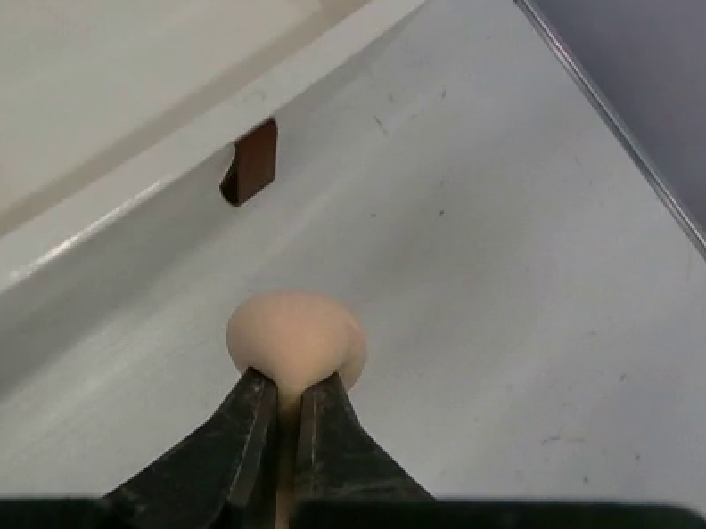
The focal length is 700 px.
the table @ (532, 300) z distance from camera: 475 millimeters
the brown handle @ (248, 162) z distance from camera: 270 millimeters
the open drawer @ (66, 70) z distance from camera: 288 millimeters
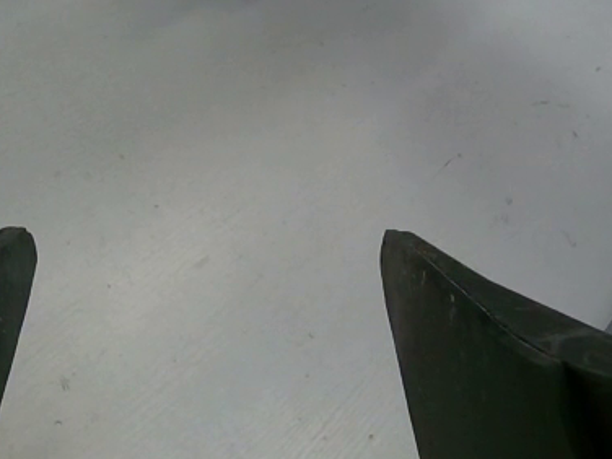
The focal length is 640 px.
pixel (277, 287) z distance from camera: 396 millimeters
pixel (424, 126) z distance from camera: 482 millimeters
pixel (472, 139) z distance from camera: 495 millimeters
